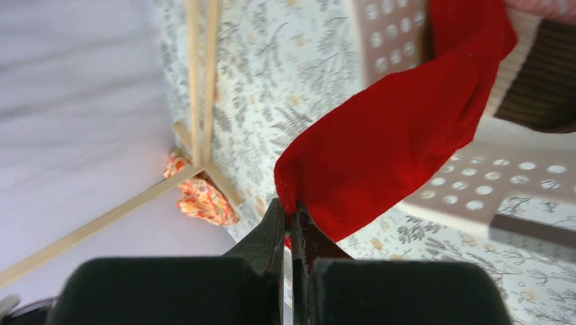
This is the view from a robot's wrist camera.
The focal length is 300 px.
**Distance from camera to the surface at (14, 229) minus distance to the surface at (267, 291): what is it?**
~27.3 inches.

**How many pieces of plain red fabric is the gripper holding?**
The gripper is holding one piece of plain red fabric.

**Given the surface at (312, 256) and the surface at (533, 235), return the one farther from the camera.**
The surface at (533, 235).

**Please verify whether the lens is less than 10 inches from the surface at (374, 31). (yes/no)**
Yes.

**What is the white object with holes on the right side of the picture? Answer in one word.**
Basket

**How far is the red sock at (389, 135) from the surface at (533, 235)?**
~3.6 inches.

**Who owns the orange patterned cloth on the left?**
Can't tell from the photo.

